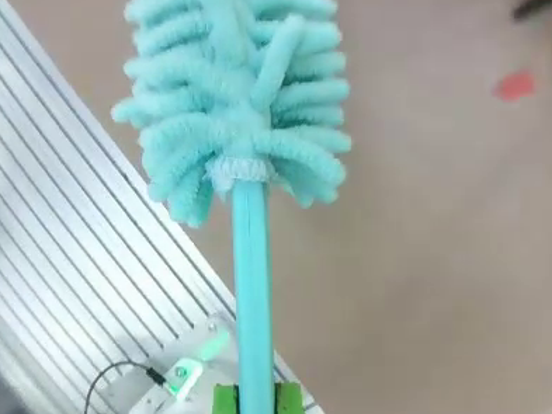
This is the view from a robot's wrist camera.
[INFO] the spot at pixel [318, 51] camera range (millimetres): 135
[INFO] the spot at pixel [445, 230] camera range (millimetres): 475
[INFO] the spot at pixel [483, 194] camera range (millimetres): 464
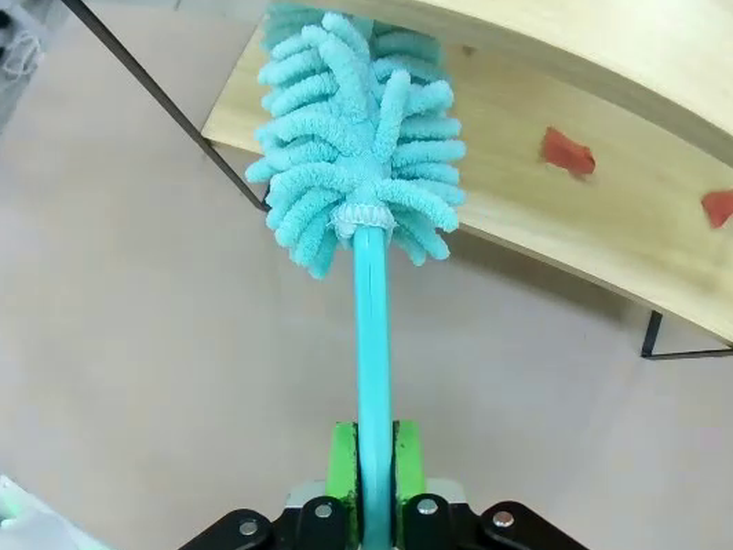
[INFO] the spot at pixel [331, 496] camera range (millimetres): 104
[INFO] the spot at pixel [657, 167] camera range (millimetres): 290
[INFO] the spot at pixel [639, 320] camera range (millimetres): 430
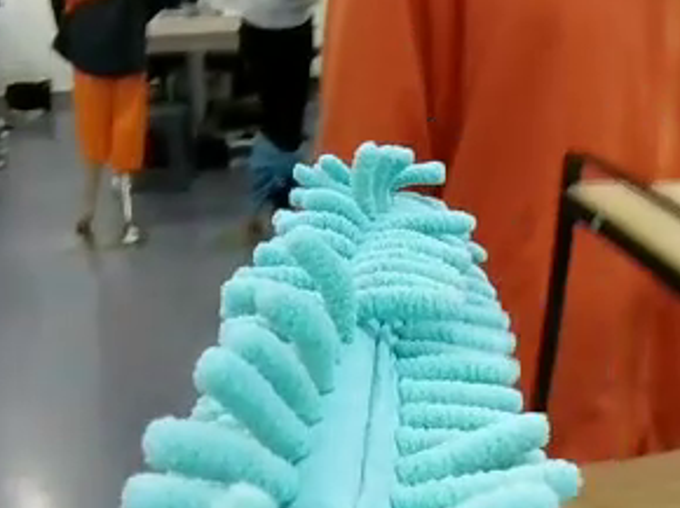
[INFO] the spot at pixel [641, 317] camera range (millimetres): 716
[INFO] the spot at pixel [120, 26] camera range (millimetres): 3574
[INFO] the spot at pixel [73, 420] camera range (millimetres): 2538
